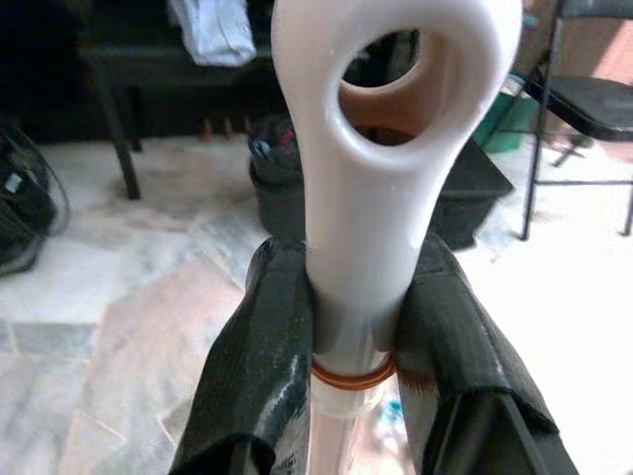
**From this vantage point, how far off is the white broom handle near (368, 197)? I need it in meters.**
0.060 meters

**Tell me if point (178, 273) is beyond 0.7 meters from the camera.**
yes

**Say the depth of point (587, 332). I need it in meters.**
1.004 meters

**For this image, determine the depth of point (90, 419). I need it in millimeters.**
737 millimeters

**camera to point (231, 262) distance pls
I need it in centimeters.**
101.2 centimeters

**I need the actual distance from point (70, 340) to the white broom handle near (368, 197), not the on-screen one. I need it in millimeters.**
953 millimeters

